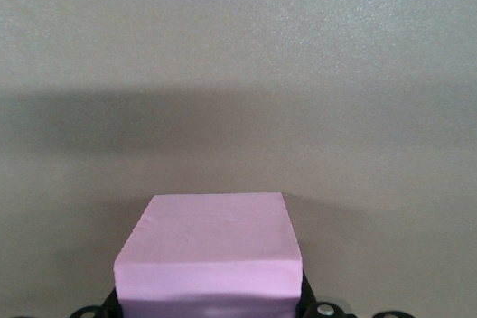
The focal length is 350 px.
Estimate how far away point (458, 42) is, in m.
0.15
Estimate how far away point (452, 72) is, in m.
0.15
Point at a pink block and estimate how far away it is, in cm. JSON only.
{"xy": [208, 265], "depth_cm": 11.3}
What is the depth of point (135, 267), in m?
0.11
